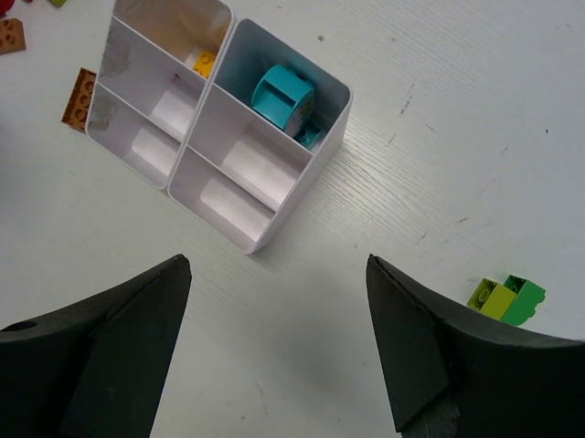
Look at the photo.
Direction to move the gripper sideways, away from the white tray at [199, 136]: right.
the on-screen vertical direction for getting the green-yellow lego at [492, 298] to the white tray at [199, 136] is up
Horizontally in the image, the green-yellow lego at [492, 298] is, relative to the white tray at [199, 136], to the right.
